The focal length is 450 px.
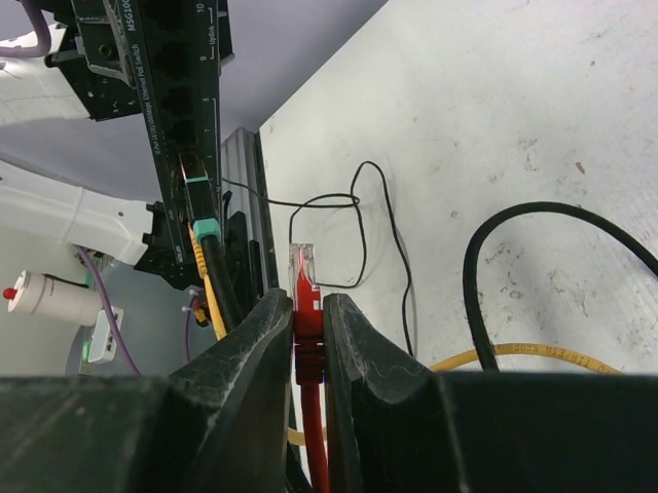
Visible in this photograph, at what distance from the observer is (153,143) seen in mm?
154

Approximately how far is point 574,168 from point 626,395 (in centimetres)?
37.6

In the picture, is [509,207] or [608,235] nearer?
[608,235]

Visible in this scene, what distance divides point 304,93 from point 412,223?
336 mm

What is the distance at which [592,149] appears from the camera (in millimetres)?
354

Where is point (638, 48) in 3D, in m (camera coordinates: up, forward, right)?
(0.157, 0.356, 0.246)

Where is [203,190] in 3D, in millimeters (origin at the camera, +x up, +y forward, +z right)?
(20, 156, -44)

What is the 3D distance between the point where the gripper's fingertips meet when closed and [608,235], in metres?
0.27

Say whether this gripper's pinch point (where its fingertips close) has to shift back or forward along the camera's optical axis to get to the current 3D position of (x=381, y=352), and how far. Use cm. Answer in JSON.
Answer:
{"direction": "back", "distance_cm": 5.7}

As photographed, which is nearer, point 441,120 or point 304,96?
point 441,120

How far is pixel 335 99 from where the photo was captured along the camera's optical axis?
2.039 feet

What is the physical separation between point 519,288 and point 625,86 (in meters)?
0.18

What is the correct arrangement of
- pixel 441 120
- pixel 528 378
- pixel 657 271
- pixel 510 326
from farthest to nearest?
pixel 441 120, pixel 510 326, pixel 657 271, pixel 528 378

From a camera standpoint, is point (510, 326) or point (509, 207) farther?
point (509, 207)

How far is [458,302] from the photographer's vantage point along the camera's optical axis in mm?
389

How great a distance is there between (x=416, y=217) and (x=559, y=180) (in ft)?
0.44

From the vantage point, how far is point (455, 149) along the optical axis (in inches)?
17.58

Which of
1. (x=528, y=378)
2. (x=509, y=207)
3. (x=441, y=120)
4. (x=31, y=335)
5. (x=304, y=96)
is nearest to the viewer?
(x=528, y=378)

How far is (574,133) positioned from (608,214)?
8.0 centimetres

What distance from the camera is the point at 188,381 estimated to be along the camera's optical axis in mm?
74

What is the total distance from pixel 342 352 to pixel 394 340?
34.1 cm

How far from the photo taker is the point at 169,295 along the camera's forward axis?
0.76 m

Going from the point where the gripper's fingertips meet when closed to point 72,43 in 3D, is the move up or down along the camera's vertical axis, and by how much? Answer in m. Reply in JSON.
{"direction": "up", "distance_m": 0.170}

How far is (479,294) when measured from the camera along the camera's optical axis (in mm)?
378

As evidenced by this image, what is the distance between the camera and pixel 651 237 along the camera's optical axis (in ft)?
1.01

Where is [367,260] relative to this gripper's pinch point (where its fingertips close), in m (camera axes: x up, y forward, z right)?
(0.003, 0.328, 0.048)

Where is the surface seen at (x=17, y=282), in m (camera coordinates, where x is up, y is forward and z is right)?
(-0.072, 0.858, -0.615)
